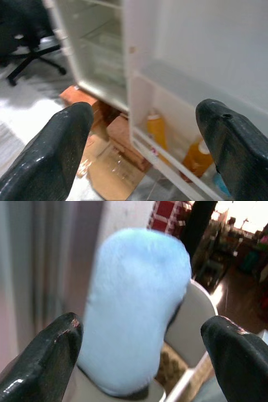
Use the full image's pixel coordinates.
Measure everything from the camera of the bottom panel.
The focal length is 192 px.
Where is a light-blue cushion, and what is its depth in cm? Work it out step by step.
Location: (136, 306)
Edge pixels: (99, 388), (156, 231)
Apparent size = √((156 - 99)² + (388 - 231)²) = 167 px
Physical size ≈ 47.4 cm
Depth = focal length · physical size / apparent size = 192 · 47.4 / 167 = 54.5 cm
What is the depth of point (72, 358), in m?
0.088
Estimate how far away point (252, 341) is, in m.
0.071
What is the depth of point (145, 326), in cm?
50.1
